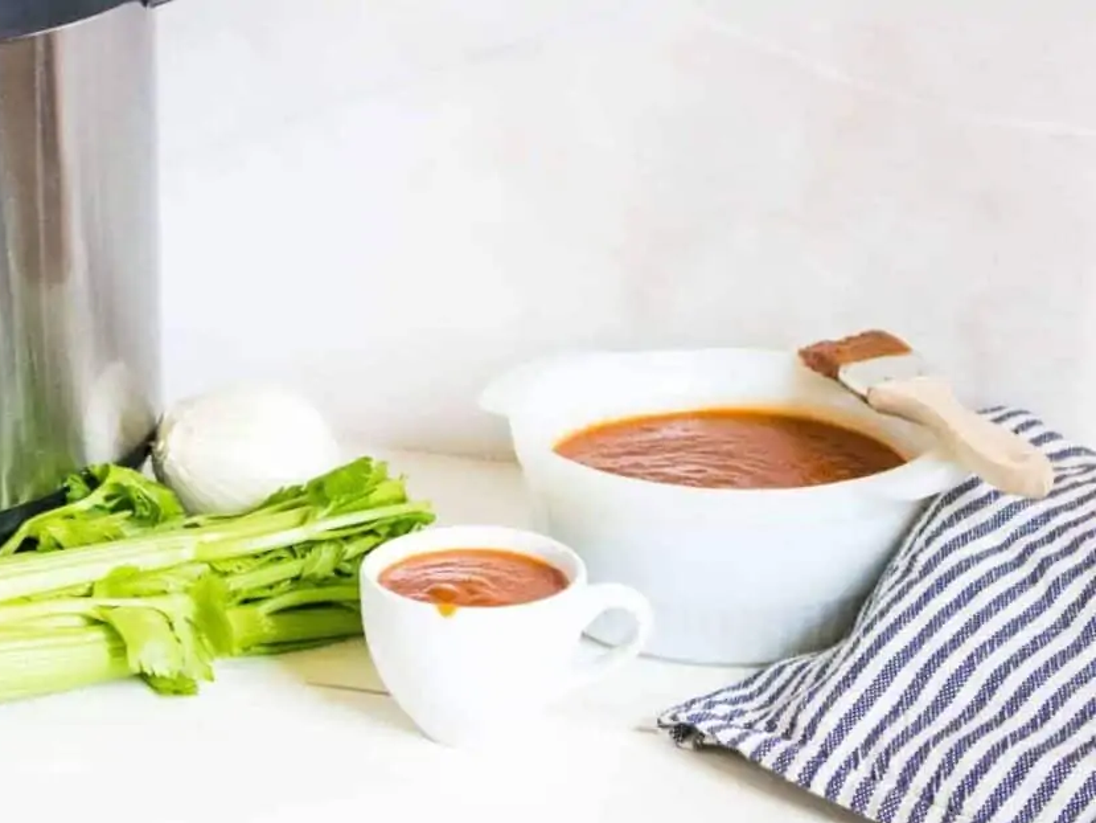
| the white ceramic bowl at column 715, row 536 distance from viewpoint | 1.21m |
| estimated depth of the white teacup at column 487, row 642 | 1.14m |
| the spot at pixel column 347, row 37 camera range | 1.43m |
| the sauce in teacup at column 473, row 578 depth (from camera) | 1.18m |
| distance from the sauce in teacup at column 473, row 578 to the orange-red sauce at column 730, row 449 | 0.16m |
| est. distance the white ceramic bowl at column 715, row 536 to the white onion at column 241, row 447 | 0.23m |
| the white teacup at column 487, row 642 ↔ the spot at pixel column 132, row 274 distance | 0.27m |
